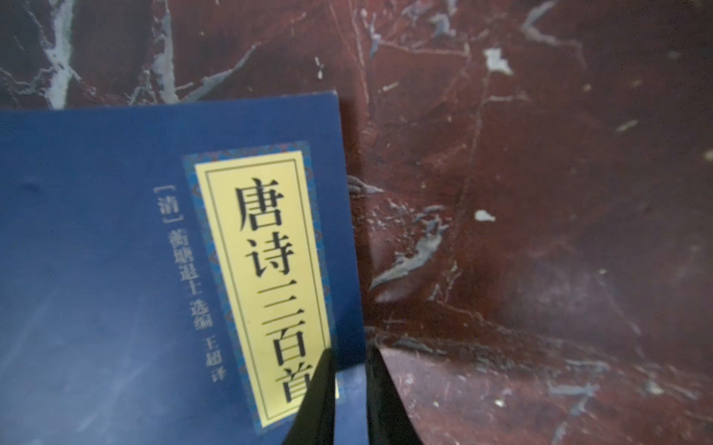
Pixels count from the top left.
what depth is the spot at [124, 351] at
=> 0.066 metres.
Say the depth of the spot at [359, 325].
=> 0.087 metres.
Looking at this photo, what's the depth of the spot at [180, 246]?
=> 0.067 metres.
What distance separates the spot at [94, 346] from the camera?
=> 0.064 metres.
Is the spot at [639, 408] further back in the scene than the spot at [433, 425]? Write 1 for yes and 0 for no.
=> 0
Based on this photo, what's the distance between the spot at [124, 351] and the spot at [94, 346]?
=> 0.007 metres.
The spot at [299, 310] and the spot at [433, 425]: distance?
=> 0.078 metres.
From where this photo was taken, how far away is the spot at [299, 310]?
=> 0.080 metres.
